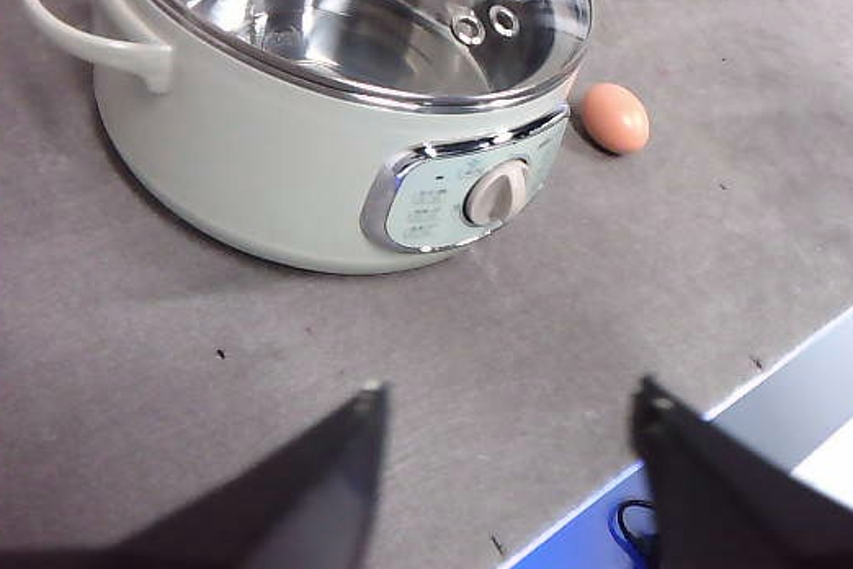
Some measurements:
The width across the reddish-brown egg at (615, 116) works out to 0.049 m.
